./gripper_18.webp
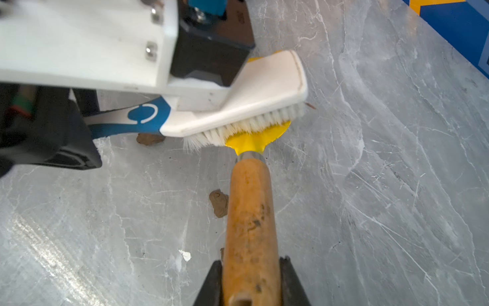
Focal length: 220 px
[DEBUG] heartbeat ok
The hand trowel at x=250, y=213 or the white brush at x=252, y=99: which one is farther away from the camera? The white brush
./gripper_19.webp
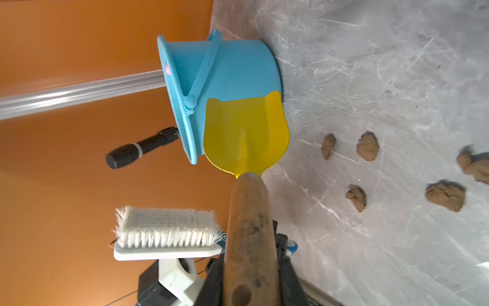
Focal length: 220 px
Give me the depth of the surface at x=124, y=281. Around 0.716 m
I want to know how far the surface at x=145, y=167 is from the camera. Around 0.790 m
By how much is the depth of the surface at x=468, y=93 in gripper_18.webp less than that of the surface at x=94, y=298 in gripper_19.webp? 0.296 m
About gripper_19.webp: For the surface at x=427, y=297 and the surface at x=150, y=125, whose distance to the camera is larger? The surface at x=150, y=125
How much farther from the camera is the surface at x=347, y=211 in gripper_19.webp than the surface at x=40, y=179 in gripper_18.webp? 0.098 m
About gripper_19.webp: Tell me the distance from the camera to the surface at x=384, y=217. Around 0.263 m
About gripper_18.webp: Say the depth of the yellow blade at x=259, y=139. Around 0.140 m
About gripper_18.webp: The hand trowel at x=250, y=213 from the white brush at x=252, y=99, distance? Around 0.061 m
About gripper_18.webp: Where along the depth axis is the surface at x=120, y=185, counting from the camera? Around 0.239 m
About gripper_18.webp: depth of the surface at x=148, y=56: Around 0.088 m
